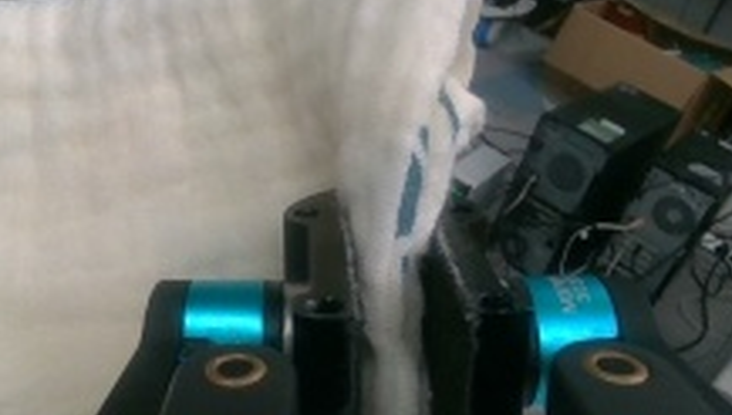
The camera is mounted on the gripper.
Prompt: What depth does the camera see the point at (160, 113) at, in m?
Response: 0.160 metres

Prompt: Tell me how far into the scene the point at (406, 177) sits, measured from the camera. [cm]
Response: 9.9 centimetres

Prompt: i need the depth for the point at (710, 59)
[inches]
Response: 98.4 inches

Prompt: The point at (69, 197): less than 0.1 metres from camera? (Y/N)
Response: N

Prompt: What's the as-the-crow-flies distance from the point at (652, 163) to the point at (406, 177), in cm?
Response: 173.6 centimetres

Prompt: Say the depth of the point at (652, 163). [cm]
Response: 171.2 centimetres

